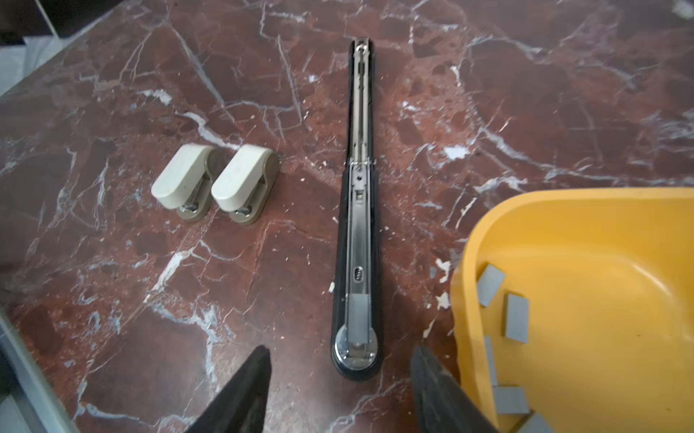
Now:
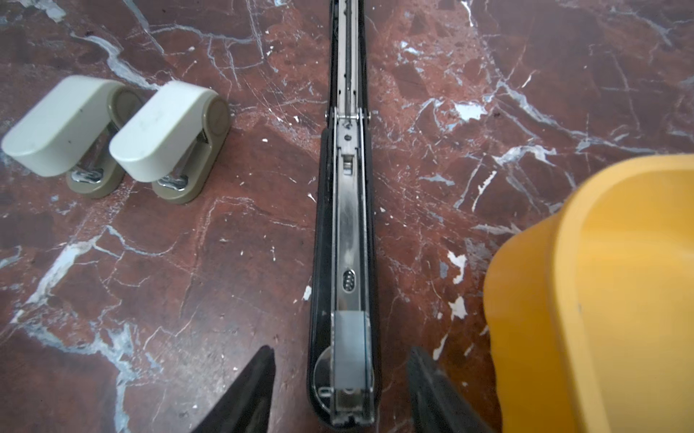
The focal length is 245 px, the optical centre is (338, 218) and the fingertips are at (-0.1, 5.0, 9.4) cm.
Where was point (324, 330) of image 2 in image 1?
[342, 310]
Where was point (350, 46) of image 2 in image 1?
[362, 111]
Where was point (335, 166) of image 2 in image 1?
[350, 198]
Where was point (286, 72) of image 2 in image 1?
[317, 130]
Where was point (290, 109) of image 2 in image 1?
[320, 156]
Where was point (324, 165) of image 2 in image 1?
[343, 197]
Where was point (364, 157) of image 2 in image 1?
[370, 191]
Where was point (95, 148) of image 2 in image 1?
[195, 190]
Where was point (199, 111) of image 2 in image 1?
[261, 164]
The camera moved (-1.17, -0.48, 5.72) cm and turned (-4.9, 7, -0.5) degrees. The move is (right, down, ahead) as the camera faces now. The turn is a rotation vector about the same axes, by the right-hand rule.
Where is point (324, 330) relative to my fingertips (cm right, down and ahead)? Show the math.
In image 1: (342, 310)
Lens distortion: small
With the camera's turn undone = (342, 310) rotated by (4.9, -7, 0.5) degrees = (312, 287)
Shift in y = 287 - 330 = -43 px
Pixels from centre = 287 - 218 = 69 px
Depth = (focal length * move down - pixels from centre * move ahead) / shift = (245 * (-0.48) - 69 * 5.72) / (-43) = (-117.6 - 394.68) / (-43) = -512.28 / (-43) = 11.9 cm
Right of the camera ≈ -0.7 cm
Down from the camera ≈ 5.1 cm
Offset = (right, down, depth) - fingertips = (-0.7, 5.1, 11.9) - (-0.1, 5.0, 9.4) = (-0.6, 0.1, 2.5) cm
Would the fingertips close on that exact spot? no
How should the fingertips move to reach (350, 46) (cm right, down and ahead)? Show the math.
In image 1: (362, 111)
Lens distortion: small
With the camera's turn undone = (362, 111) rotated by (4.9, -7, 0.5) degrees = (333, 86)
Shift in y = 86 - 46 = 40 px
Pixels from centre = 86 - 218 = -132 px
Depth = (focal length * move down - pixels from centre * move ahead) / shift = (245 * (-0.48) - (-132) * 5.72) / 40 = (-117.6 - (-755.04)) / 40 = 637.44 / 40 = 15.9 cm
Right of the camera ≈ 0.8 cm
Down from the camera ≈ -10.5 cm
Offset = (right, down, depth) - fingertips = (0.8, -10.5, 15.9) - (-0.1, 5.0, 9.4) = (0.9, -15.5, 6.5) cm
Would the fingertips close on that exact spot? no
